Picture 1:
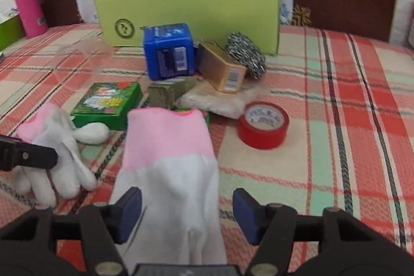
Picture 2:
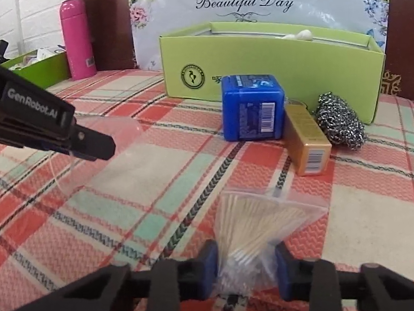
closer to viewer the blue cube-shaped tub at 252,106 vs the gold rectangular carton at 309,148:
gold rectangular carton
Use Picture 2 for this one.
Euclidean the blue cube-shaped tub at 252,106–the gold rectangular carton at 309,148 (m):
0.071
